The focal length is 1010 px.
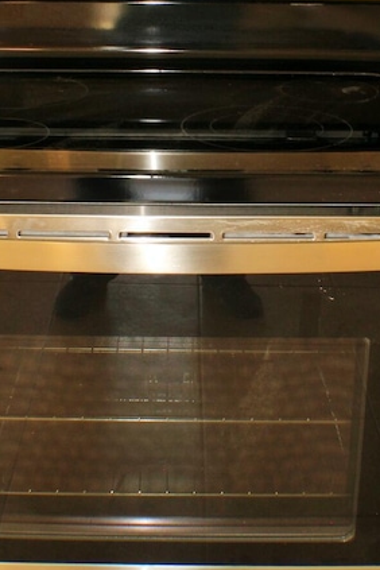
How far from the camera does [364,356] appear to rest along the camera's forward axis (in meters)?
1.32

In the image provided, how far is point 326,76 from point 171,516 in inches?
29.2

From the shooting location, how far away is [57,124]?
1.39 metres

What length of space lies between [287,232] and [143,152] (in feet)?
0.68

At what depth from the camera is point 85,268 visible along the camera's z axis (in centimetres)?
123

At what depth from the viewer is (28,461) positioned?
137cm

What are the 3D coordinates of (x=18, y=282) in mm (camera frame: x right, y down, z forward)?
(-212, -4, 1248)

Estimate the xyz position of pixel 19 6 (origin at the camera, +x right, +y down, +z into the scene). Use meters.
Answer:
(-0.28, -0.46, 1.61)

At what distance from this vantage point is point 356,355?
132 cm

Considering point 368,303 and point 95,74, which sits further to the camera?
point 95,74

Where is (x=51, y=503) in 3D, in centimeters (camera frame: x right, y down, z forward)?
(-19, 29, 140)

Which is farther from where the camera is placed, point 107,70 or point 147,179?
point 107,70

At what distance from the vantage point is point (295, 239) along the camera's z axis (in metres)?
1.23

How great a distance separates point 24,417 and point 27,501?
13 cm

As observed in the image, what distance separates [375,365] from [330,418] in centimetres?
10

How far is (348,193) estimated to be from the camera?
1222 mm

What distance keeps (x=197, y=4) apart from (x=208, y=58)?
0.09 meters

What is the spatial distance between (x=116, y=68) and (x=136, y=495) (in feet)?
2.25

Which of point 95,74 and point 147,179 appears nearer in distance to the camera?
point 147,179

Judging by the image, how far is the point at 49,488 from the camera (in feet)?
4.55

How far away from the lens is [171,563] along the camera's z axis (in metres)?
1.44
